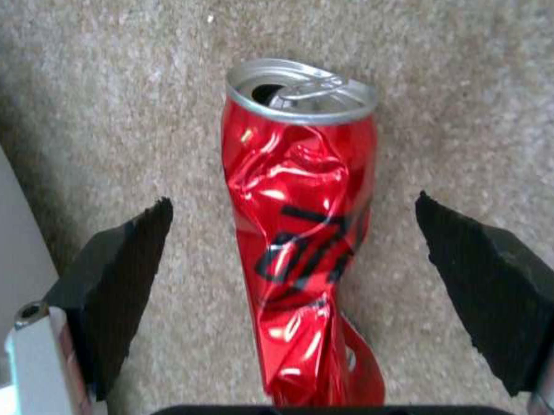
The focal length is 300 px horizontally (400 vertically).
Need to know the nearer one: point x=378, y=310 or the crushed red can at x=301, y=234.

crushed red can at x=301, y=234

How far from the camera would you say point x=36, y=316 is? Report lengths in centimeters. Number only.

6.6

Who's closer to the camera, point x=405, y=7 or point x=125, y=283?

point x=125, y=283

